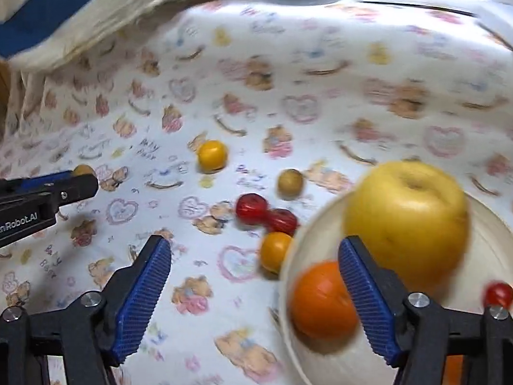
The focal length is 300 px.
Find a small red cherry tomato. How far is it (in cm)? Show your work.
Location: (250, 205)
Endpoints: (235, 209), (267, 209)
Span in the image = 267 - 235 = 32 px
Actual span ≈ 2.6 cm
Depth = focal length × actual span / span in the image = 300 × 2.6 / 32 = 24.4 cm
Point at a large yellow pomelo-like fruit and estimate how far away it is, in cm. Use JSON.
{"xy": [409, 214], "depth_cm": 14.1}
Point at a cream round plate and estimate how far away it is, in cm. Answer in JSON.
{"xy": [347, 377], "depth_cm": 14.1}
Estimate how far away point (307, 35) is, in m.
0.213
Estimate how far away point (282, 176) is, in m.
0.254
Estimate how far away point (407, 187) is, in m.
0.153
